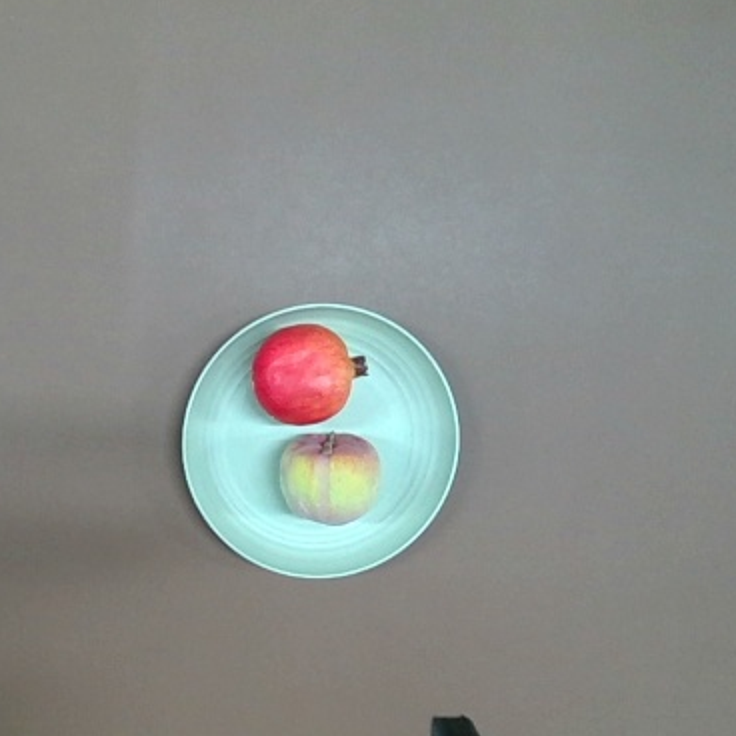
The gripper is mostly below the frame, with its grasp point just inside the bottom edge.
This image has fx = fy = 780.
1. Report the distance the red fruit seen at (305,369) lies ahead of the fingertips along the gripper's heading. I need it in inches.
15.8 inches.
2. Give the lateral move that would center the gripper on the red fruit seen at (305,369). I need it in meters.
Right by 0.050 meters.
